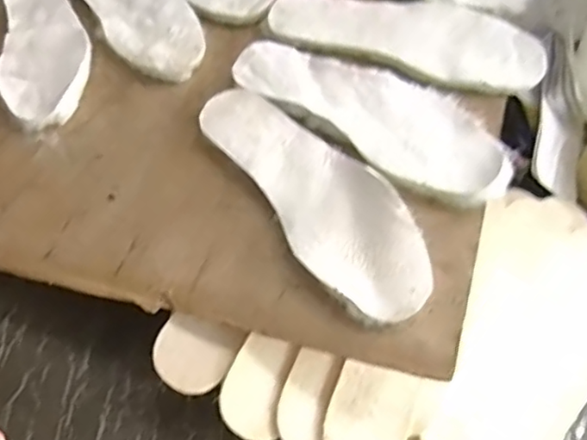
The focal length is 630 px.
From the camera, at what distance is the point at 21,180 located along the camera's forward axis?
588mm

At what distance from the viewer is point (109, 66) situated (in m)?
0.648

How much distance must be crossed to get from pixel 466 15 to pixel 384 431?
1.313 ft

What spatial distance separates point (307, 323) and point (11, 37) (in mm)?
459

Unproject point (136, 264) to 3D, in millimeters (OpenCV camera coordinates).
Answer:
(-133, 38, 529)

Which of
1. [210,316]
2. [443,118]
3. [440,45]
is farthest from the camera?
[440,45]

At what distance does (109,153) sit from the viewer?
1.937ft

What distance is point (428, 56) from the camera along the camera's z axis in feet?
1.974

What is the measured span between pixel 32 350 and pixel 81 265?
9.6 centimetres

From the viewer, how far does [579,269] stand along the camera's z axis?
0.609m

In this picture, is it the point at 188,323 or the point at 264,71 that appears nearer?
the point at 188,323

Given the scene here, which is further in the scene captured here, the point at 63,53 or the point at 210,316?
the point at 63,53

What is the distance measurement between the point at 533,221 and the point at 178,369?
0.370 m

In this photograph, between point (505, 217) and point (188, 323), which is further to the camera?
point (505, 217)

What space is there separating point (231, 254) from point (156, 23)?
287mm

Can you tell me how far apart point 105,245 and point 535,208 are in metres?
0.418

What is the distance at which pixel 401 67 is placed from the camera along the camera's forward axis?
0.597 m

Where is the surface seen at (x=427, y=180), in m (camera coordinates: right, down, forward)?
(0.111, -0.033, 0.517)

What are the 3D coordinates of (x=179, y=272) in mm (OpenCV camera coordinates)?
(-94, 43, 519)

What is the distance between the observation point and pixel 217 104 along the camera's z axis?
0.590 meters

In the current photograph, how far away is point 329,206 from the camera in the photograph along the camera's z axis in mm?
518

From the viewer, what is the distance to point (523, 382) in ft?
1.807

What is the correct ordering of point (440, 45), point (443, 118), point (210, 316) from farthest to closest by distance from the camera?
point (440, 45) > point (443, 118) > point (210, 316)
